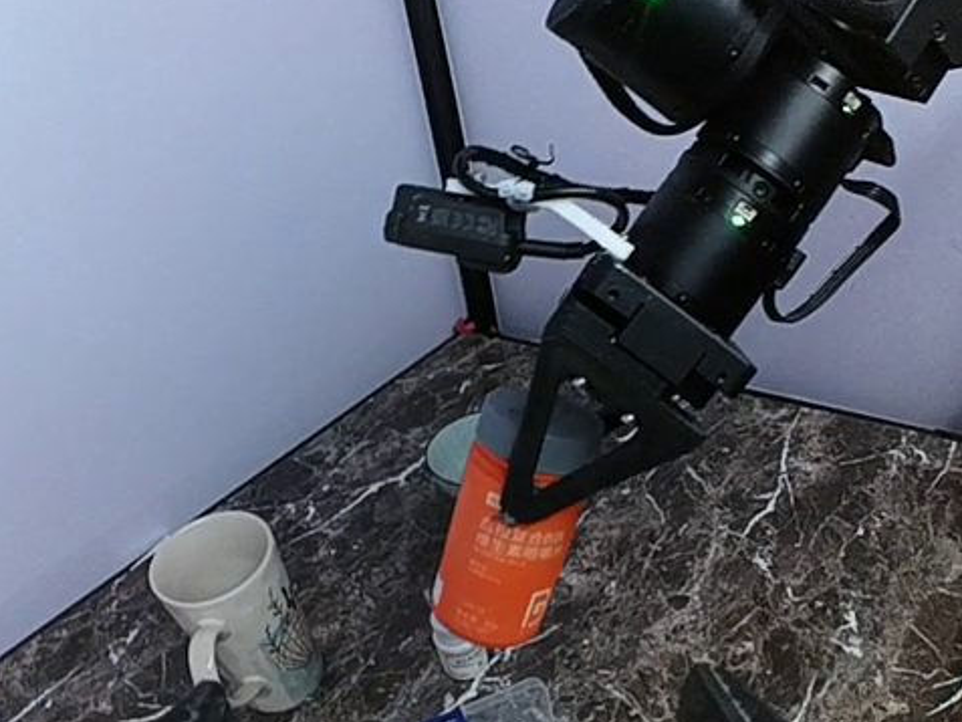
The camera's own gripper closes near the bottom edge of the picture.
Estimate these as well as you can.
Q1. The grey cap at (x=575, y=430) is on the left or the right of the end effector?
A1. right

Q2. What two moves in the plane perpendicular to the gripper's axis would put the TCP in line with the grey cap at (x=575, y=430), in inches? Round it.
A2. 2 in right, 2 in down

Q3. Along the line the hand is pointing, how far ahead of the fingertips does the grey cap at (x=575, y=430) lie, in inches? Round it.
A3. 6 in

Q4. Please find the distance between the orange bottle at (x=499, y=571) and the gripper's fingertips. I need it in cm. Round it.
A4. 18 cm

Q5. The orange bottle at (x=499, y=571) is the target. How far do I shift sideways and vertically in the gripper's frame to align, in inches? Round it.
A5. 1 in right, 4 in down

